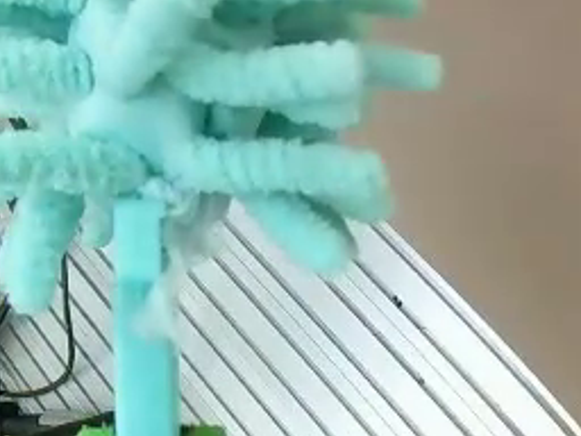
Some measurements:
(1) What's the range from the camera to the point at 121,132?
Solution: 0.102 m.
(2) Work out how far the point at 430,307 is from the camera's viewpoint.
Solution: 0.622 m.
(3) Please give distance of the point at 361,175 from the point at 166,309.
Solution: 0.034 m.
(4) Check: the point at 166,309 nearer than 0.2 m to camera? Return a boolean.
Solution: True
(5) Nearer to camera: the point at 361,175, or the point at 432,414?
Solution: The point at 361,175.
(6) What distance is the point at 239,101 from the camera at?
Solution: 0.101 m.
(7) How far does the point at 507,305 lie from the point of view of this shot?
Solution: 0.449 m.
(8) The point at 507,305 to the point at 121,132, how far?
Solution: 0.381 m.
